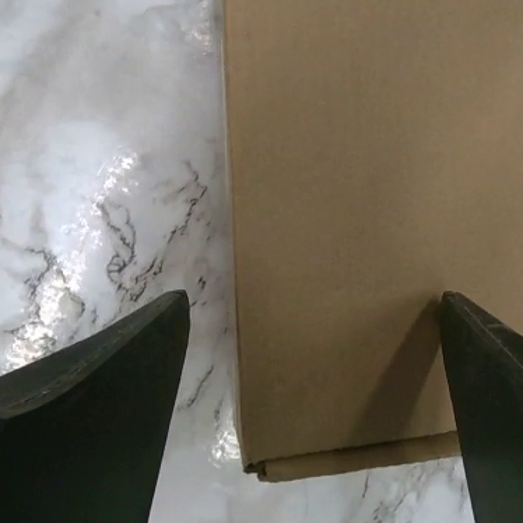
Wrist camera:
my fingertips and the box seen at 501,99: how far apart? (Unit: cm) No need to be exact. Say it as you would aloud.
Eight centimetres
